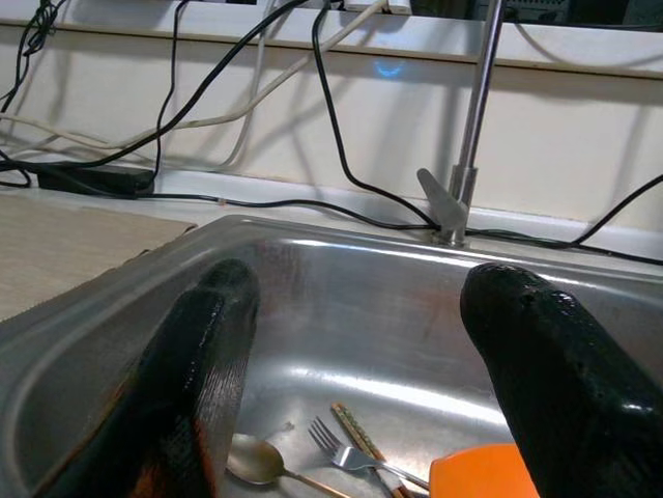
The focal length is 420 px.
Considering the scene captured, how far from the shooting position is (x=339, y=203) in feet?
1.766

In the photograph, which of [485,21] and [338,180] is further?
[338,180]

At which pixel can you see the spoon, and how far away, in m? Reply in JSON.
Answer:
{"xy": [253, 463], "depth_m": 0.350}

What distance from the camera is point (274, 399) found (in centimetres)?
43.1

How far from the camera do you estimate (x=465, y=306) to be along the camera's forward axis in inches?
3.98

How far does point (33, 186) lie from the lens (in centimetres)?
54.4

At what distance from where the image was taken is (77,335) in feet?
0.764

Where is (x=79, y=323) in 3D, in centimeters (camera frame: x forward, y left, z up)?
(24.0, 14.6, -4.7)

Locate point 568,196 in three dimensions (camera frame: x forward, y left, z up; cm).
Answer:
(49.5, -28.8, 5.6)

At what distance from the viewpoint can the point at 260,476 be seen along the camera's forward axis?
0.343 meters

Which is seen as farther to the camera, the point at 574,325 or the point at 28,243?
the point at 28,243

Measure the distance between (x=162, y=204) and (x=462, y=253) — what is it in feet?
1.205

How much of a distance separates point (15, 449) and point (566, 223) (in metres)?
0.541

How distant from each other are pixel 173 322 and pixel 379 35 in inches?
18.13

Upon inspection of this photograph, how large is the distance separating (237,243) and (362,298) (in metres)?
0.147

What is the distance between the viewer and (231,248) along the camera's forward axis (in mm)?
409

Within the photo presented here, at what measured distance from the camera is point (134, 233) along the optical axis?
0.402m

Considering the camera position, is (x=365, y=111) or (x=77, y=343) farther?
(x=365, y=111)
